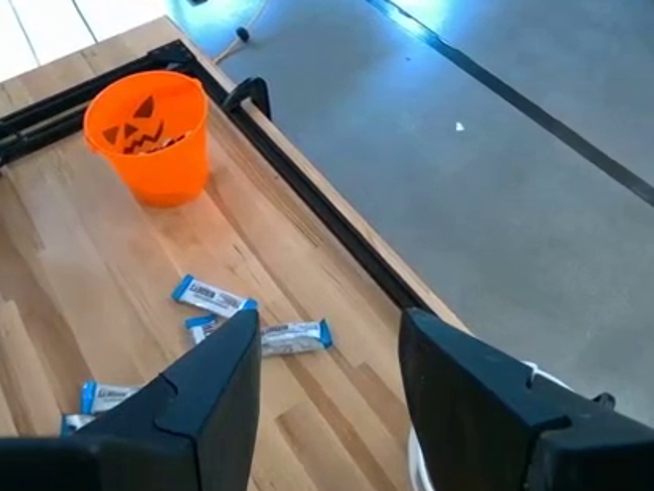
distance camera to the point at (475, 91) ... 209 cm
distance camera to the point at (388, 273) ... 60 cm
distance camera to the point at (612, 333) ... 152 cm
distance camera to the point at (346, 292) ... 60 cm
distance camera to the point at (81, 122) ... 73 cm
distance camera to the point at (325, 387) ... 54 cm
